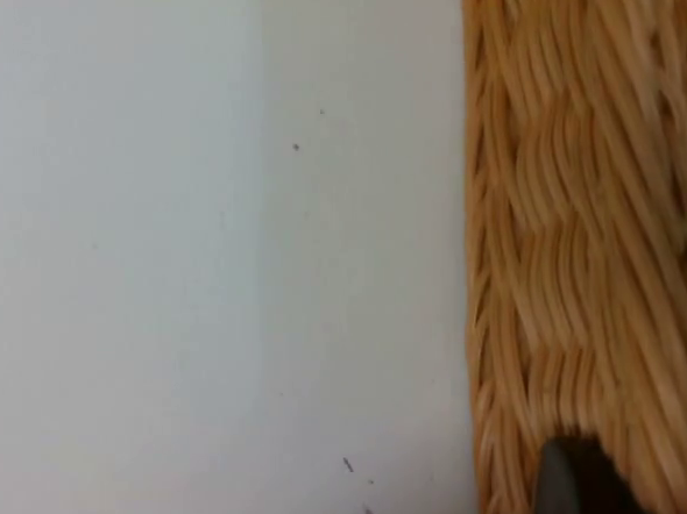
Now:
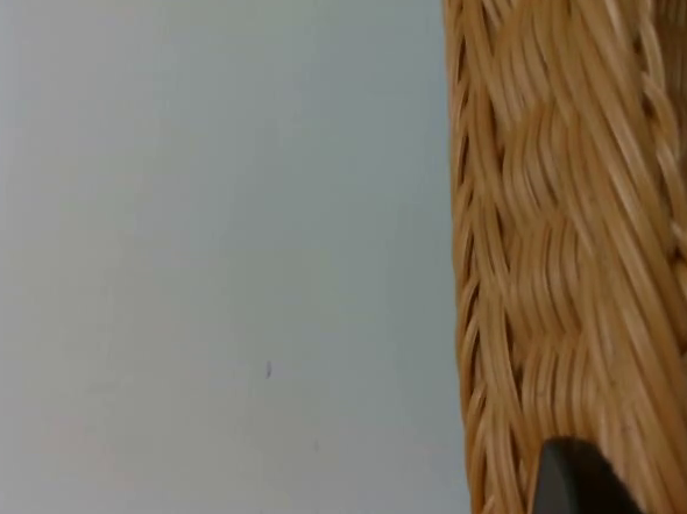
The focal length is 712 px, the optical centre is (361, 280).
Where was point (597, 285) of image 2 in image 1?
moved
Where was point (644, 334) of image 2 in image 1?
moved
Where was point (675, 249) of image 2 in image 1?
moved
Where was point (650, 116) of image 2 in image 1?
moved
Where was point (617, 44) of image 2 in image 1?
moved
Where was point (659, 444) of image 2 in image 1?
moved
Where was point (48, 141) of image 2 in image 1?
out of view
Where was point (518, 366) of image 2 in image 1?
moved
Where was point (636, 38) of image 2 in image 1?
moved
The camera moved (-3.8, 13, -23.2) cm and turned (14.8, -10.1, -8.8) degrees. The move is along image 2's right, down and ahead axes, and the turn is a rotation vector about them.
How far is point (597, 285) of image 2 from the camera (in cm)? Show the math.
Same point in image 1: it moved, so can't triangulate
Depth by eye ≈ 11.3 cm
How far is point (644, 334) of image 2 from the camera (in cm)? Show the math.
Same point in image 1: it moved, so can't triangulate
Depth by eye ≈ 10.6 cm
